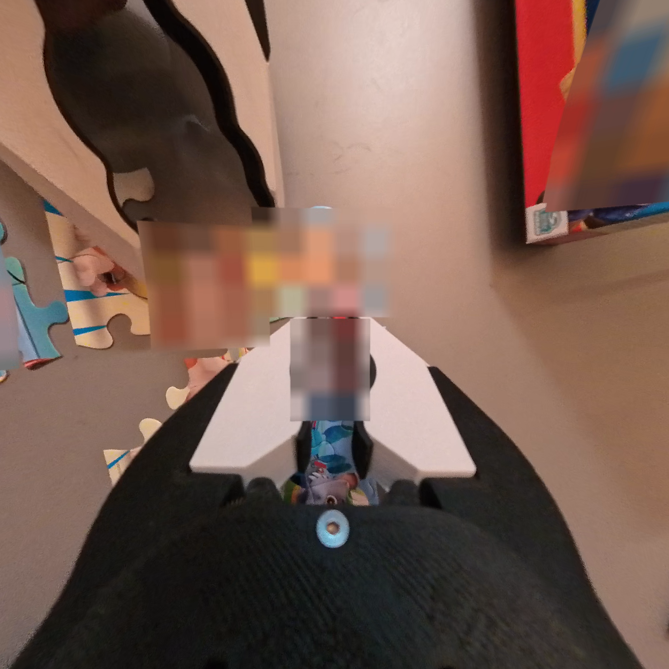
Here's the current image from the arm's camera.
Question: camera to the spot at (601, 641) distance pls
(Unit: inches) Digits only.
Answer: 1.6

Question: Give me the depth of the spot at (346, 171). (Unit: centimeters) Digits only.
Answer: 14.9

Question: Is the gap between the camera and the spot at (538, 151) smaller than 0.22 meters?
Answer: yes

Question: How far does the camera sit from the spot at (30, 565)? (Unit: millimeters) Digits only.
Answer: 174

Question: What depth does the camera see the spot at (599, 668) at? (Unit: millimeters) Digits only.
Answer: 36

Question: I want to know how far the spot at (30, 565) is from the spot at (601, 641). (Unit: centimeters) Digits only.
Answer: 28.2

